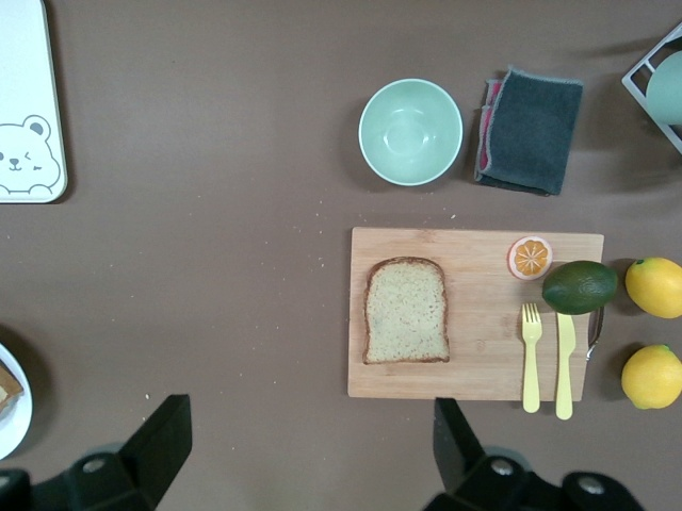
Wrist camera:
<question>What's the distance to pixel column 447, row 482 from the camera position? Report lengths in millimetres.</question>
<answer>128mm</answer>
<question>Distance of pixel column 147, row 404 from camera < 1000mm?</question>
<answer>Yes</answer>
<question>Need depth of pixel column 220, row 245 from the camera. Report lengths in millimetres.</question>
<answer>554mm</answer>
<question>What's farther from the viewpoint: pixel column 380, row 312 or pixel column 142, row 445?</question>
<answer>Pixel column 380, row 312</answer>
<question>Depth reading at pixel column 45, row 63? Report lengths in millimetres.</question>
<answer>514mm</answer>
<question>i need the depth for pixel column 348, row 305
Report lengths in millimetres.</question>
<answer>564mm</answer>
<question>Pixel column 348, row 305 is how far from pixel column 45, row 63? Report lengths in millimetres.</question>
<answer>494mm</answer>
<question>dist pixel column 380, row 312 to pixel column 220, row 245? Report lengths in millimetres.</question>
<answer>234mm</answer>
